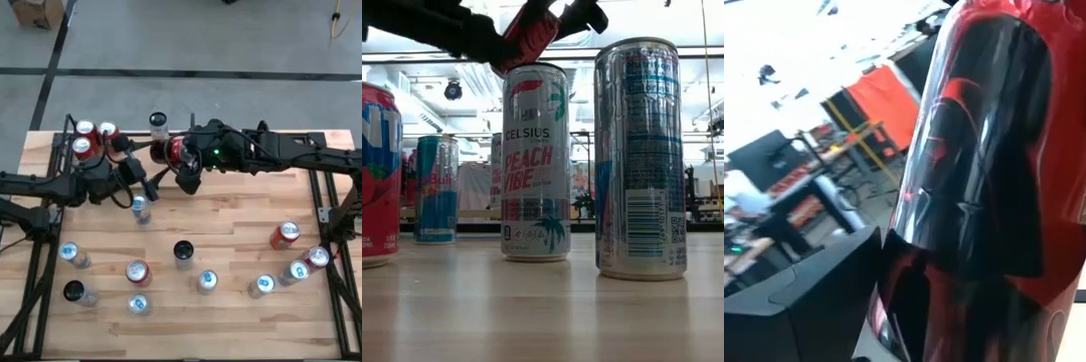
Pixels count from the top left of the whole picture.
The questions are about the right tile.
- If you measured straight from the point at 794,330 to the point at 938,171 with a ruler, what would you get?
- roughly 4.8 cm
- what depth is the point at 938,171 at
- roughly 8.6 cm
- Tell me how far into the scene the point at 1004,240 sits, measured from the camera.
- roughly 7.9 cm
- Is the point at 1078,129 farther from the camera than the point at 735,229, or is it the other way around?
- the point at 735,229
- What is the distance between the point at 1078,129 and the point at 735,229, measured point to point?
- roughly 329.9 cm
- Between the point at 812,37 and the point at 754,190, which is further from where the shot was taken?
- the point at 812,37
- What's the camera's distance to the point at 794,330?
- roughly 6.3 cm
